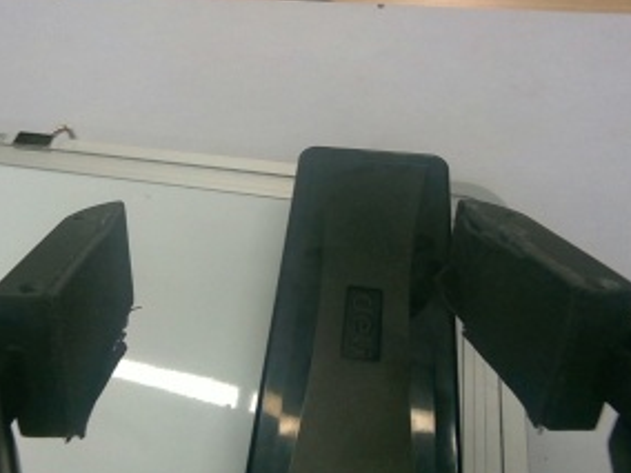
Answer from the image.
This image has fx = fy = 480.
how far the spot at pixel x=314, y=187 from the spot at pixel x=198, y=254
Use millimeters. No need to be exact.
54 mm
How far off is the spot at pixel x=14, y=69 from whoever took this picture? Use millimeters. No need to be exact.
249 mm
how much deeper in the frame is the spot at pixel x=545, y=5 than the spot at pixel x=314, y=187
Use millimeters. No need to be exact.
152 mm
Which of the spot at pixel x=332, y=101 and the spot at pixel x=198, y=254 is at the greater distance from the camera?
the spot at pixel x=332, y=101
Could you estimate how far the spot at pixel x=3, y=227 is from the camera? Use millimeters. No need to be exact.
183 mm
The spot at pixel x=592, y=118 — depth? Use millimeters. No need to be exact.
232 mm
